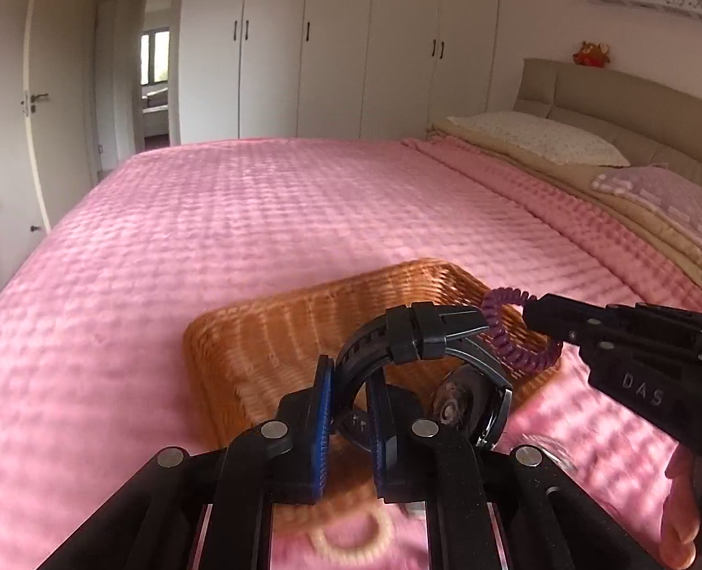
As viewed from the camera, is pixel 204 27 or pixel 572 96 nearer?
pixel 572 96

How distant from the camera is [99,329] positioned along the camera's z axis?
0.302 meters

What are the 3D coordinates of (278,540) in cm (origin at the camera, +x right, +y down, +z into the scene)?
(-4.8, 17.0, 17.2)

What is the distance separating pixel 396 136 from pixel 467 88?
0.660m

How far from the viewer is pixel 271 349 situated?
0.299 meters

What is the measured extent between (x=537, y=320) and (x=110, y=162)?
161.33 inches

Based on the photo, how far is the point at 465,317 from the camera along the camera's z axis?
0.114 metres

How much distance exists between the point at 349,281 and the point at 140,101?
13.872 feet

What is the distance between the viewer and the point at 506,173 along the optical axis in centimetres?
96.5

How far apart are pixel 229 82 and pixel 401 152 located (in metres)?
1.180

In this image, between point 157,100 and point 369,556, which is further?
point 157,100

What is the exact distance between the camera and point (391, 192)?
74.8 centimetres

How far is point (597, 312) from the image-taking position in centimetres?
14.8

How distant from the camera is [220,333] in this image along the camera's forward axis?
26.8 centimetres

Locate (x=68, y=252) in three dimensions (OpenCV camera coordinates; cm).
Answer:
(-48.8, -5.5, 42.7)

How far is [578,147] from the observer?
889mm

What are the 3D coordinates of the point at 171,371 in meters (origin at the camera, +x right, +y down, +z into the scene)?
(-0.168, 0.081, 0.276)

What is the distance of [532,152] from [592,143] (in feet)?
0.873

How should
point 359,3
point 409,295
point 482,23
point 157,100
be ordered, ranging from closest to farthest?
1. point 409,295
2. point 359,3
3. point 482,23
4. point 157,100

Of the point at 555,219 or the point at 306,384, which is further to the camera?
the point at 555,219

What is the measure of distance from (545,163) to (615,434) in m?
0.943

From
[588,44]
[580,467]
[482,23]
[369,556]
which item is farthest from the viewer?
[482,23]

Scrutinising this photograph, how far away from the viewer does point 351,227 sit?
0.562 m
